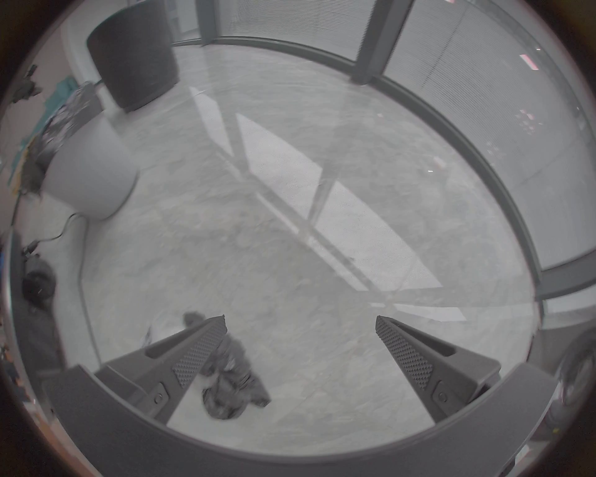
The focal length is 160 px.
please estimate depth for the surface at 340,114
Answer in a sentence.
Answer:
In this image, the depth of the surface at 340,114 is roughly 39.2 centimetres.
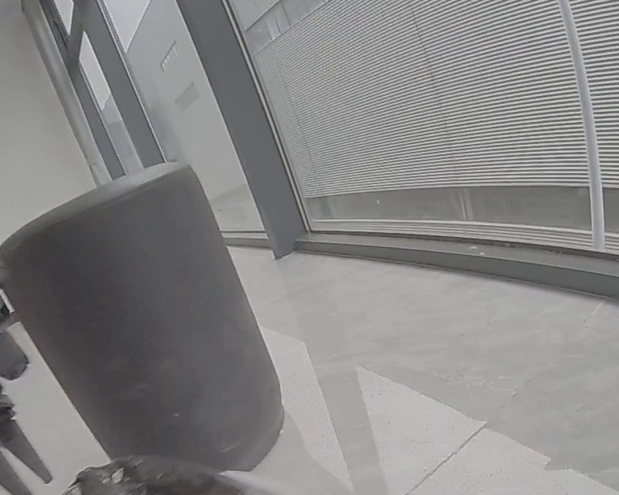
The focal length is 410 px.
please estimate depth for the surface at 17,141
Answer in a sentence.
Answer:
In this image, the depth of the surface at 17,141 is roughly 341.1 centimetres.
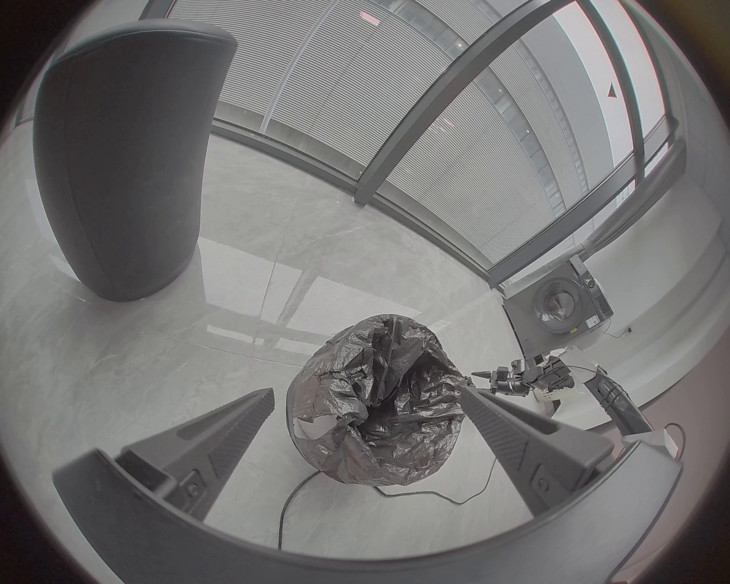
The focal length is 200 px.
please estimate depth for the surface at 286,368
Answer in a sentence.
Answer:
In this image, the depth of the surface at 286,368 is roughly 39.7 centimetres.
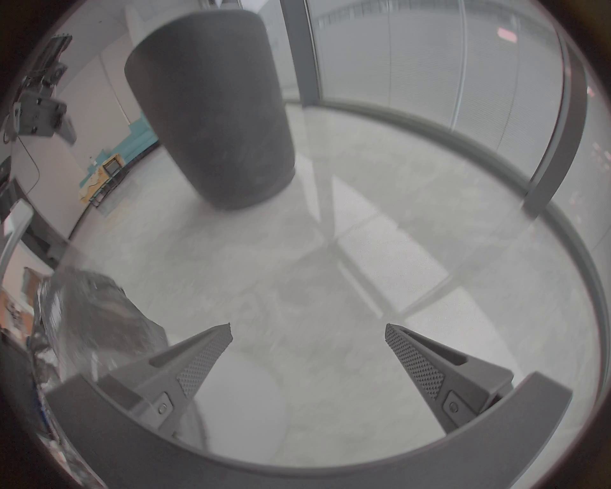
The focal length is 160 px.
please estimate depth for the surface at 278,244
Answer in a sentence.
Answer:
In this image, the depth of the surface at 278,244 is roughly 33.9 centimetres.
